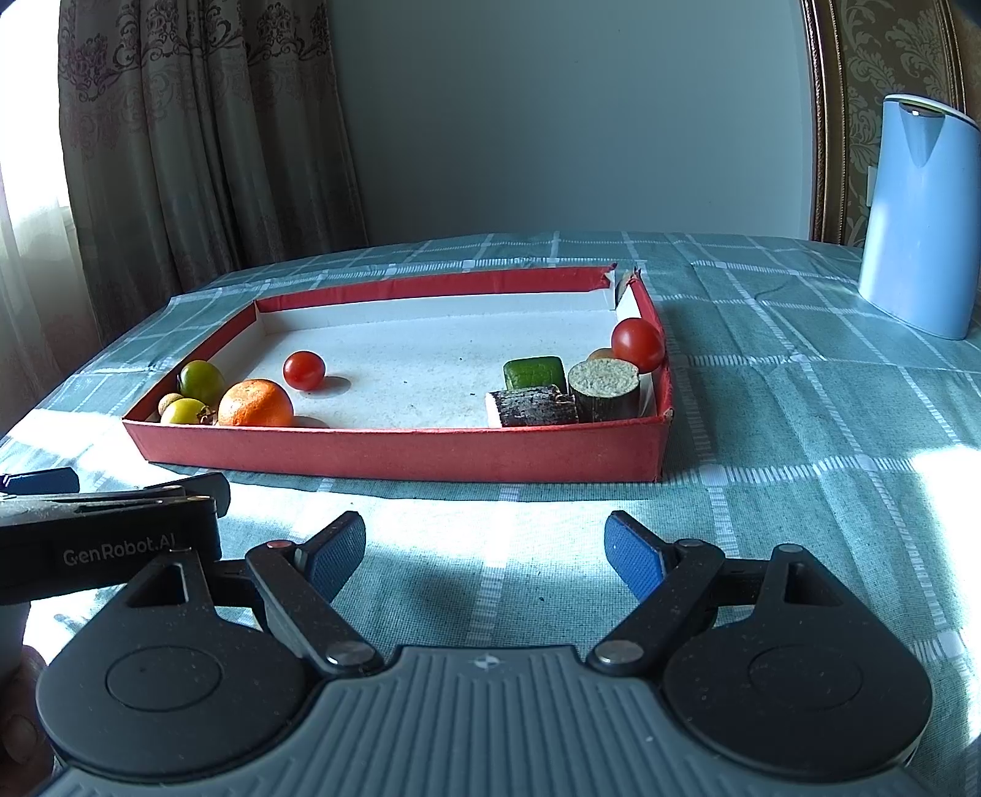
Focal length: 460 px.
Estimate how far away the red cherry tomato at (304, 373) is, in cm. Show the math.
Physical span ≈ 2.6 cm
Edges: (304, 350), (304, 392)
Apparent span = 392 − 350 = 42 px
Distance = focal length × physical span ÷ apparent span = 460 × 2.6 ÷ 42 = 28.5 cm
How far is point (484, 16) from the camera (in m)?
0.819
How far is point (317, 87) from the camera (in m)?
1.006
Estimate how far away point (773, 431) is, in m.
0.201
